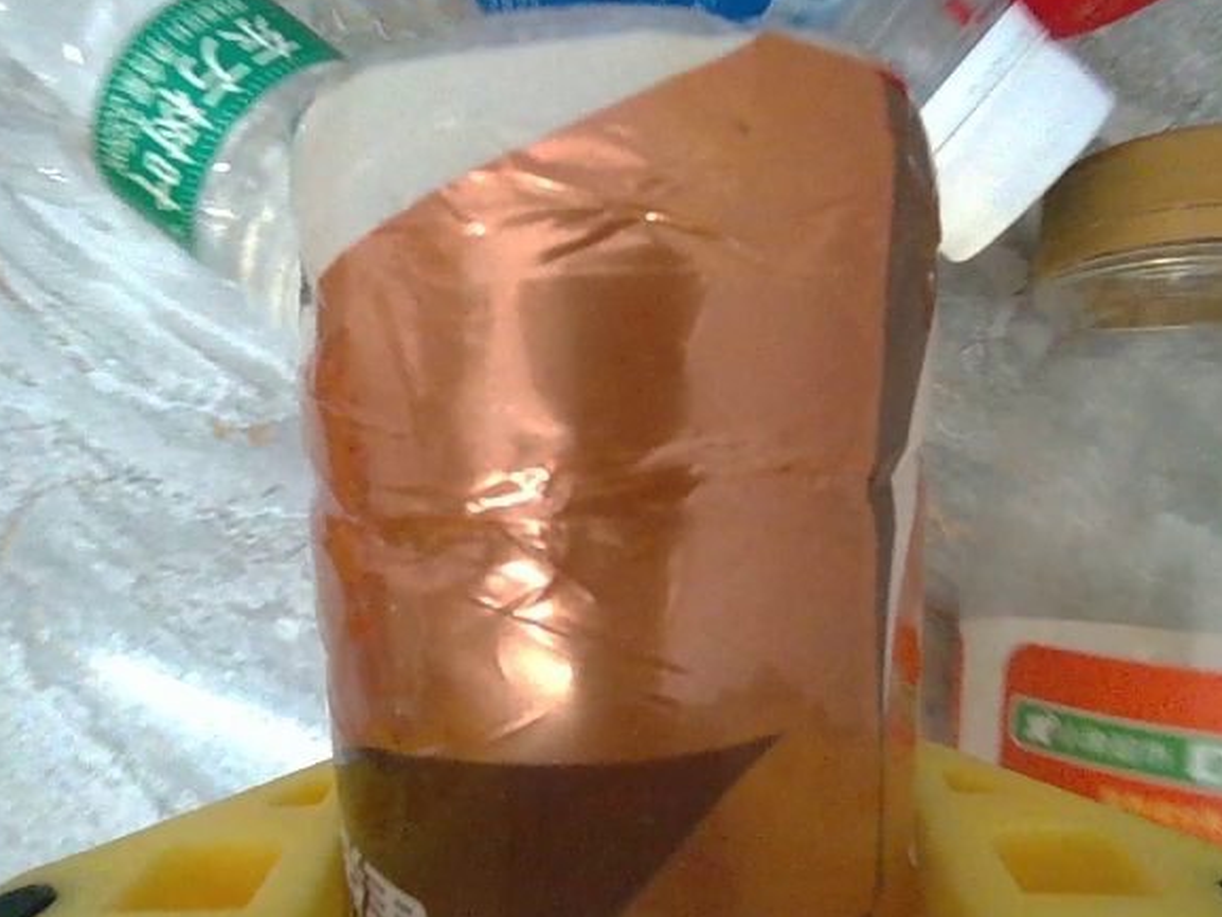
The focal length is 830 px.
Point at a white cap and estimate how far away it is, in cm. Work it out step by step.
Pixel: (1017, 111)
Endpoints: (939, 89), (1047, 188)
Size in pixels = sqrt((1047 - 939)**2 + (188 - 89)**2) = 147 px
Physical size ~ 2.0 cm
Depth = focal length * physical size / size in pixels = 830 * 2.0 / 147 = 11.3 cm
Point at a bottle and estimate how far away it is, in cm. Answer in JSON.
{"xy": [623, 274], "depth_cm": 5.3}
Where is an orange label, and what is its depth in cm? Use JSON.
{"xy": [1182, 746], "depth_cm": 9.8}
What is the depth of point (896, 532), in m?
0.062
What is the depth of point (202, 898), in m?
0.069
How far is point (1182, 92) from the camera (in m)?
0.152
